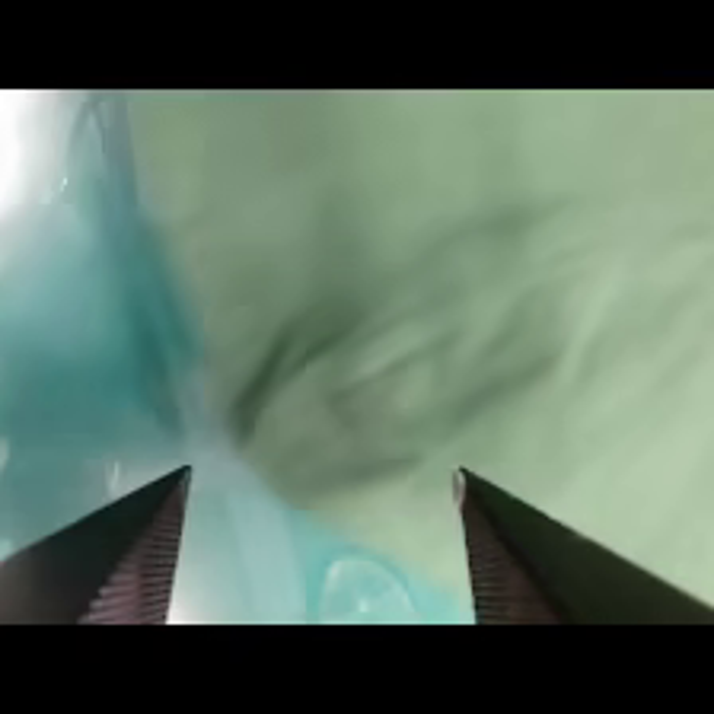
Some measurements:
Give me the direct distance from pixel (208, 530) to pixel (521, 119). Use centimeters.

Just about 10.8 centimetres.

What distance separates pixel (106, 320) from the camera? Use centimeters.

Looks like 14.2 centimetres.

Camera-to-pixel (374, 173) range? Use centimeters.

That's 14.6 centimetres.

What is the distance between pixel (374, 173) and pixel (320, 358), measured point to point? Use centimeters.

roughly 3.9 centimetres

